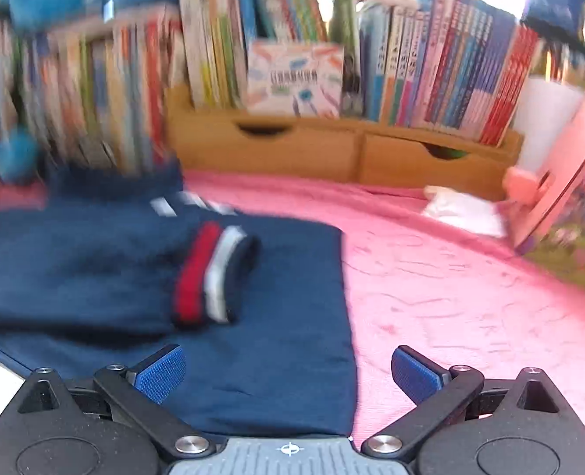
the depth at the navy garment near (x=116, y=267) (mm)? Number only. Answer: 206
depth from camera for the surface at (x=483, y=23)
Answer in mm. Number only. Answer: 332
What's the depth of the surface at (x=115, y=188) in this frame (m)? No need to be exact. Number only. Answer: 0.33
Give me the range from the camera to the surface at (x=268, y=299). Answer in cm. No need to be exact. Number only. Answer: 20
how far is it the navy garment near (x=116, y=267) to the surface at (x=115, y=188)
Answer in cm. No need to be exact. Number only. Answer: 16
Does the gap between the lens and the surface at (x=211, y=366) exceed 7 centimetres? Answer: Yep
